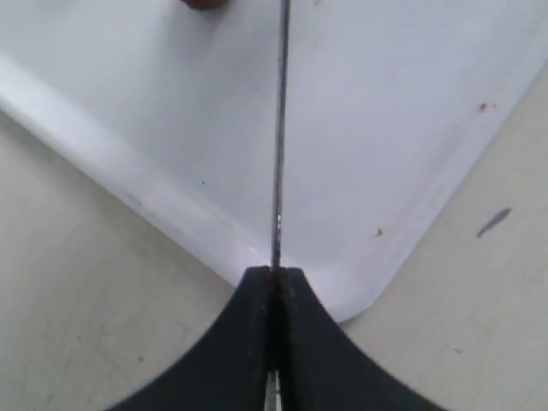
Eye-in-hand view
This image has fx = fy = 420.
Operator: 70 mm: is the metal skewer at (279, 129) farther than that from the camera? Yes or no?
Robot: Yes.
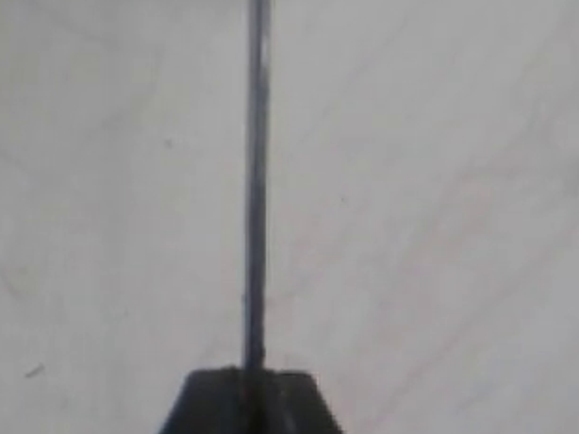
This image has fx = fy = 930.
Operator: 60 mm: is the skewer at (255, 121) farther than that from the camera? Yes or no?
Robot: Yes.
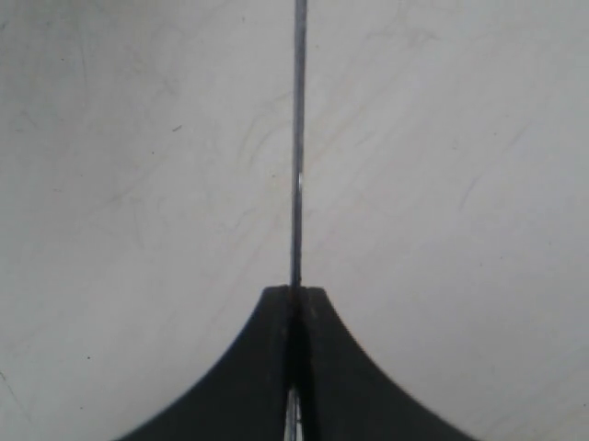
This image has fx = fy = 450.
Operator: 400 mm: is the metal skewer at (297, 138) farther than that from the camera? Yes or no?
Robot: No.
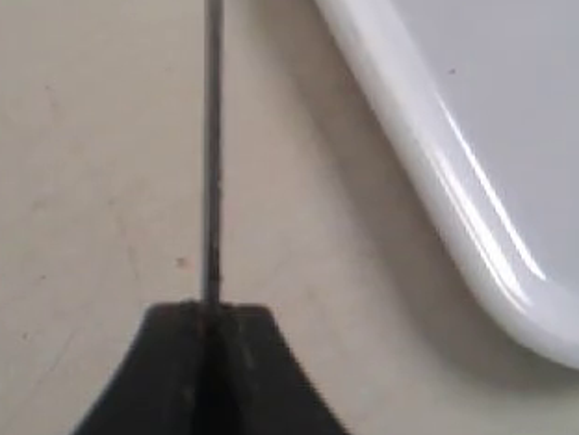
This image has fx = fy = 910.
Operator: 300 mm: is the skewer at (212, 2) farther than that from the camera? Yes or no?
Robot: No.
